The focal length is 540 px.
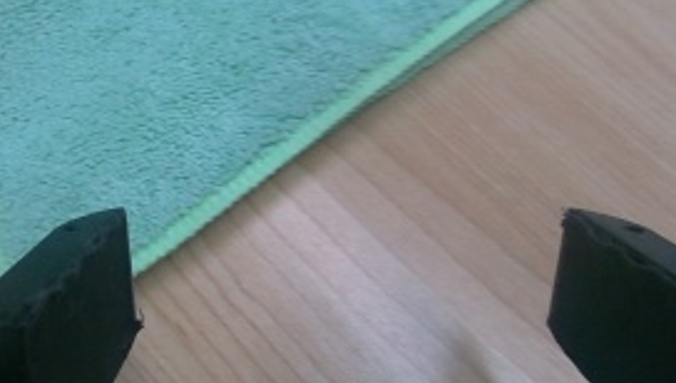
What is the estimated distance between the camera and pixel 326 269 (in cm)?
13.9

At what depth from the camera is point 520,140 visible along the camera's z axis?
0.16 metres

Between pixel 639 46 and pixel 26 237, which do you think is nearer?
pixel 26 237

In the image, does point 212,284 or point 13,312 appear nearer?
point 13,312

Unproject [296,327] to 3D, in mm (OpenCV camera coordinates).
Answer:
(-10, 33, 131)

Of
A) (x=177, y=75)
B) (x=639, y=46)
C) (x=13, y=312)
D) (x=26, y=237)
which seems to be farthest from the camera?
(x=639, y=46)

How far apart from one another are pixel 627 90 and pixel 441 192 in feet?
0.23

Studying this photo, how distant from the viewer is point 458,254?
143 millimetres

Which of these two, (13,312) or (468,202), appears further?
(468,202)

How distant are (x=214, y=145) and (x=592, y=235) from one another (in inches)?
3.81

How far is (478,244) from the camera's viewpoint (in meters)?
0.14

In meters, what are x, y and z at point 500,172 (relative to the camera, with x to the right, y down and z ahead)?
(0.045, -0.005, 0.155)

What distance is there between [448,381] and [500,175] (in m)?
0.06

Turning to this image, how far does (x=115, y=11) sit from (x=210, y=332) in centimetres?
10.6

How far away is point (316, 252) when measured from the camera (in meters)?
0.14

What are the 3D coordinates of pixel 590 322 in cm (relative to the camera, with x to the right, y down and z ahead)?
(3.9, 2.1, 8.7)

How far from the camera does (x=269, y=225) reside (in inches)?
5.67

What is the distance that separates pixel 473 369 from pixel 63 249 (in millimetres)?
95

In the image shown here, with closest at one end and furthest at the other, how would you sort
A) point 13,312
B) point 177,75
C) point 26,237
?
point 13,312, point 26,237, point 177,75

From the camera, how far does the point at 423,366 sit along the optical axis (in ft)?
0.42

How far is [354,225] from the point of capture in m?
0.14

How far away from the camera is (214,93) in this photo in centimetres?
15.5

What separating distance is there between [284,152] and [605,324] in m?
0.09
